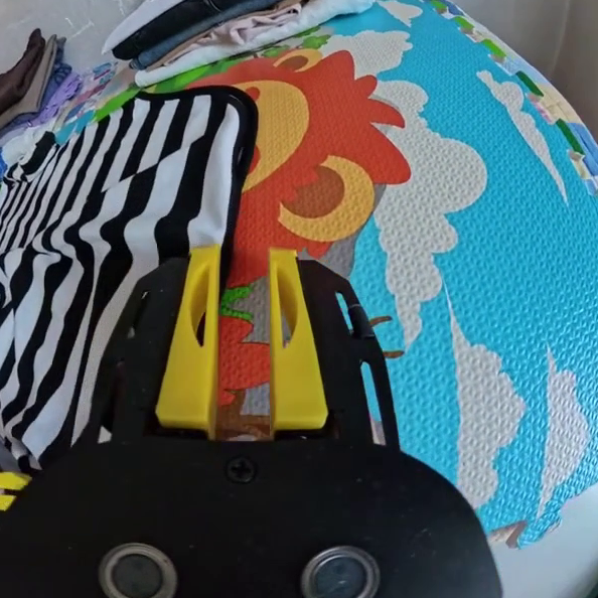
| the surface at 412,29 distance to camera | 13.1 inches. |
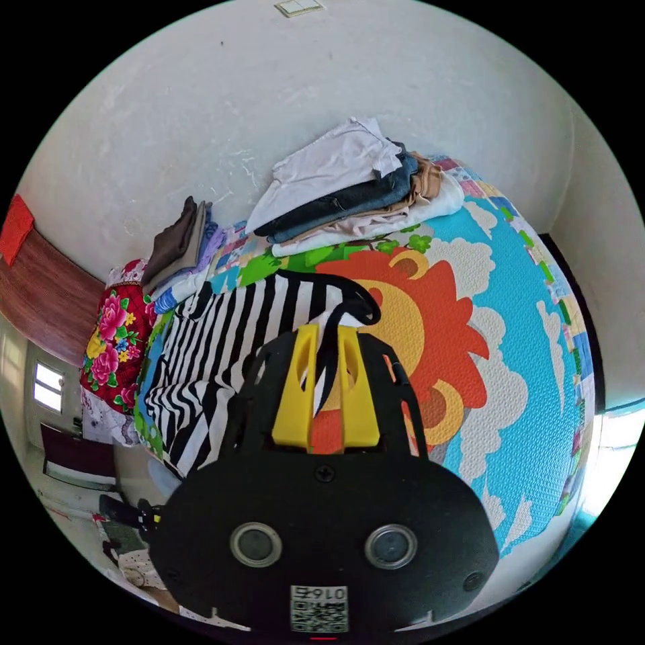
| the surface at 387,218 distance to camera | 16.1 inches. |
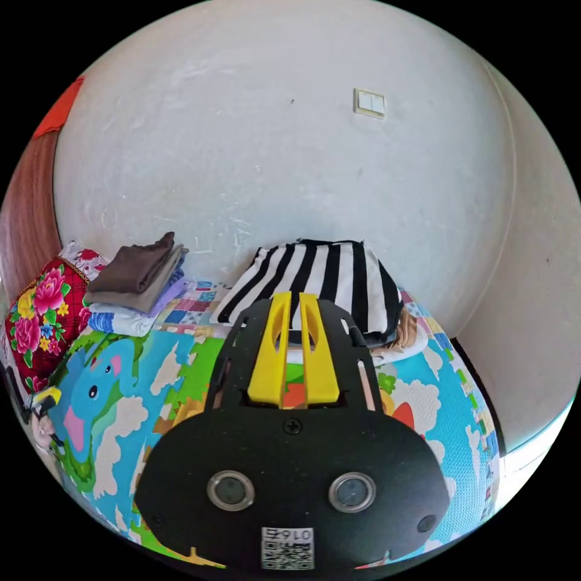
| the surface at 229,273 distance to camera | 33.6 inches. |
